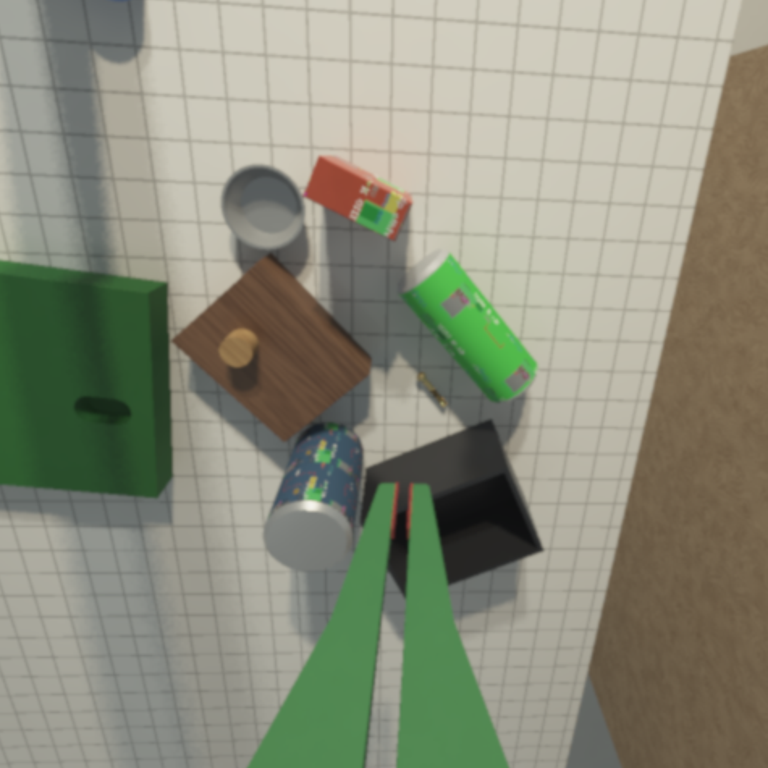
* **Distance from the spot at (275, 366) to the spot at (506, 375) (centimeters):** 18.9
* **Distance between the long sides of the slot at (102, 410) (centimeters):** 2.5
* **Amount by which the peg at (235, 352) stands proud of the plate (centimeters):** 1.9
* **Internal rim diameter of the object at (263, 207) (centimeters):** 5.8
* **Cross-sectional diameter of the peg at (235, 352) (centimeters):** 2.5
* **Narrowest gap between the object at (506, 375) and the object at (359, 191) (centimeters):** 3.4
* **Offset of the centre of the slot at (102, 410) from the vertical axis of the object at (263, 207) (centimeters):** 22.1
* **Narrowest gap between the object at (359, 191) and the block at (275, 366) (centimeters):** 6.8
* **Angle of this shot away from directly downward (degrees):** 26
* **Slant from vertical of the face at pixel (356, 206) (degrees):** 90
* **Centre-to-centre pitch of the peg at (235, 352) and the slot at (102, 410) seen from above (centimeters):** 13.8
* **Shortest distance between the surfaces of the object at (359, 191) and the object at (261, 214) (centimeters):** 1.2
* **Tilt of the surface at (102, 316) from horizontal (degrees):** 0
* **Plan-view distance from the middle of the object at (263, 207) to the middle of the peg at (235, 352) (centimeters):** 10.7
